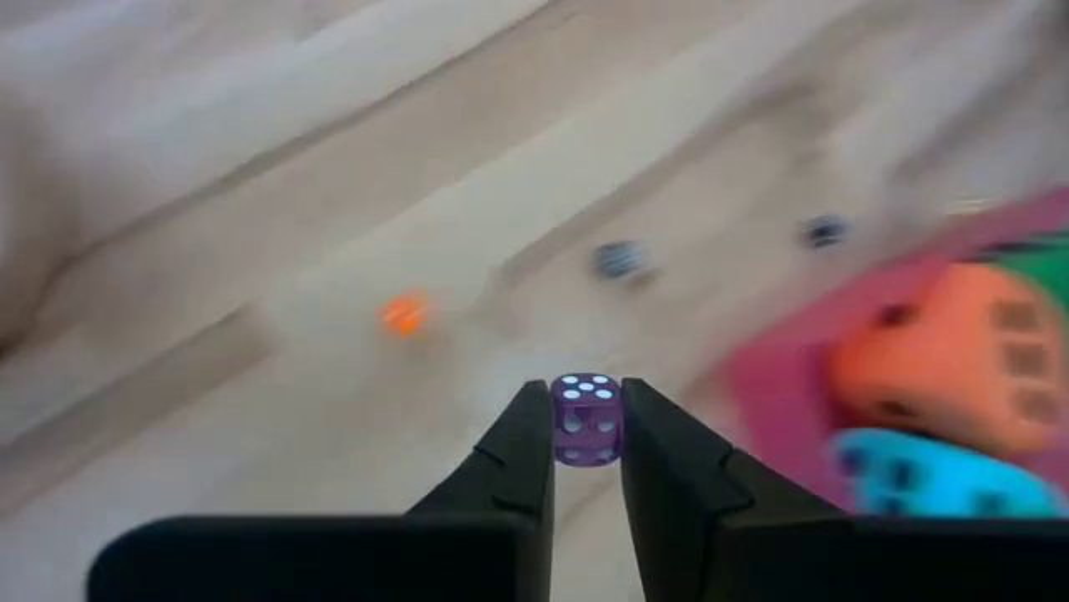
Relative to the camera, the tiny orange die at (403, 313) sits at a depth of 24.4 centimeters.
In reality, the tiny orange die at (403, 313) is 2.2 centimeters wide.
